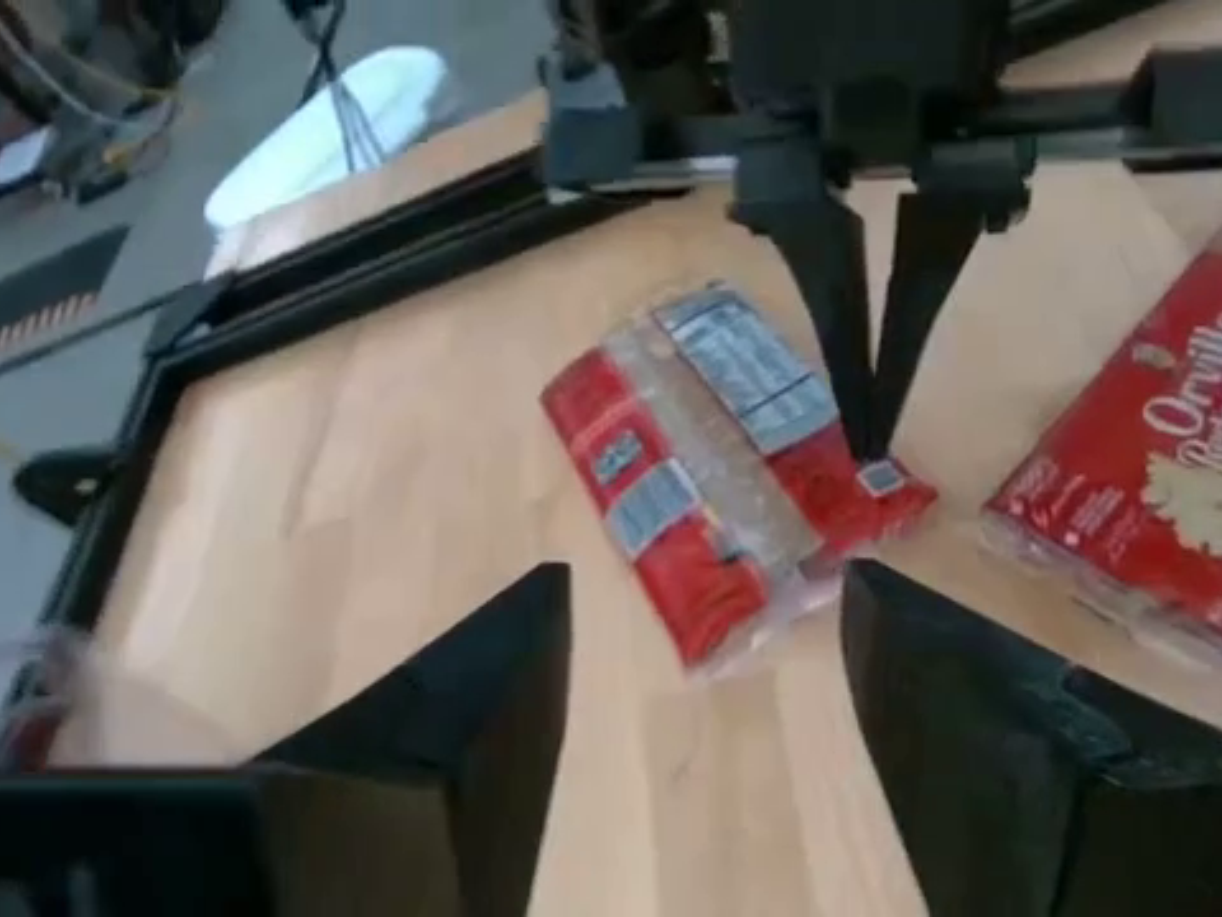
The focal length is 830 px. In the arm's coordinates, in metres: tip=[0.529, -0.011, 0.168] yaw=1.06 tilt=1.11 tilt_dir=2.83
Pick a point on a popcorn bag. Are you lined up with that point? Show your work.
Popcorn bag: at (691, 408)
Spot straight below the gripper: (892, 894)
Offset right in the picture ≈ -0.043 m
Offset up in the picture ≈ 0.185 m
Picture right, in the arm's axes = (cos(yaw), sin(yaw)) = (cos(1.06), sin(1.06)) = (0.489, 0.872)
Picture up, in the arm's axes = (-sin(yaw), cos(yaw)) = (-0.872, 0.489)
Move = offset right * picture right + offset up * picture up = -0.043 * (0.489, 0.872) + 0.185 * (-0.872, 0.489) = (-0.182, 0.053) m
Goal = tip + move = (0.529, -0.011) + (-0.182, 0.053) = (0.347, 0.042) m
Distance to move = sqrt((-0.182)^2 + 0.053^2) = 0.190 m
Lined up (within 0.02 m)? 0.190 >= 0.02, so no
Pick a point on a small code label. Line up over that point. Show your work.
Small code label: at (658, 500)
Spot straight below the gripper: (892, 894)
Offset right in the picture ≈ -0.059 m
Offset up in the picture ≈ 0.144 m
Picture right, in the arm's axes = (cos(yaw), sin(yaw)) = (cos(1.06), sin(1.06)) = (0.489, 0.872)
Picture up, in the arm's axes = (-sin(yaw), cos(yaw)) = (-0.872, 0.489)
Move = offset right * picture right + offset up * picture up = -0.059 * (0.489, 0.872) + 0.144 * (-0.872, 0.489) = (-0.154, 0.019) m
Goal = tip + move = (0.529, -0.011) + (-0.154, 0.019) = (0.375, 0.008) m
Distance to move = sqrt((-0.154)^2 + 0.019^2) = 0.155 m
Lined up before moving (within 0.02 m)? 0.155 >= 0.02, so no
